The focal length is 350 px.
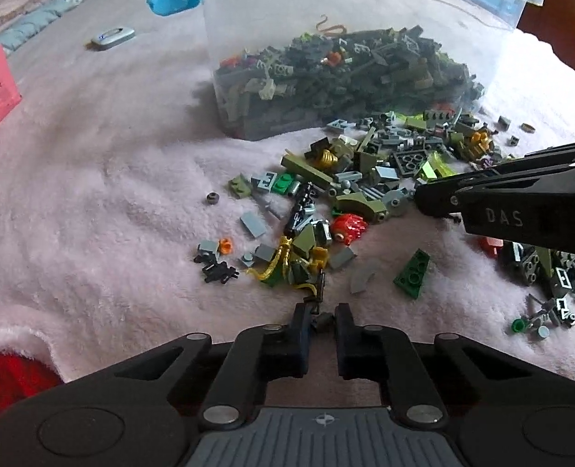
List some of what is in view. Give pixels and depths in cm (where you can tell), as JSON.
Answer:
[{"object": "pink fleece blanket", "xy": [85, 214], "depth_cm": 21.0}, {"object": "clear plastic bin", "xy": [349, 43]}]

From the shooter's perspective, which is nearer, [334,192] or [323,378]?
[323,378]

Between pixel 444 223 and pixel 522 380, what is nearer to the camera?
pixel 522 380

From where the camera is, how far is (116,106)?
0.980ft

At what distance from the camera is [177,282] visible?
17.8 cm

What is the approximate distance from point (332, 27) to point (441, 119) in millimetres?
127

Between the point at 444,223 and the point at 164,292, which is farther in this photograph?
the point at 444,223

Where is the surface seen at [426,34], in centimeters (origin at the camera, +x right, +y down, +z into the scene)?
(9.8, -14.6, 20.7)

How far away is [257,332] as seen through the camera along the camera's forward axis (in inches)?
4.11

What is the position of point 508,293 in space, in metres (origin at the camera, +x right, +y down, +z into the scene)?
(0.125, 0.035, 0.167)

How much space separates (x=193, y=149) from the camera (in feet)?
0.805

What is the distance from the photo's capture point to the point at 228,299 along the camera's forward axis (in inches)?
6.79

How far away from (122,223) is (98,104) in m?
0.189

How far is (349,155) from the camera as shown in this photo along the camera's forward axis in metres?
0.223

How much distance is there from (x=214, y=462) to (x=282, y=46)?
22.0 cm

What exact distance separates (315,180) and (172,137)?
124 millimetres

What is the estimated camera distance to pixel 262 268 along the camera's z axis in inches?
7.28

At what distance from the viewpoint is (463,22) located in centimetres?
20.0
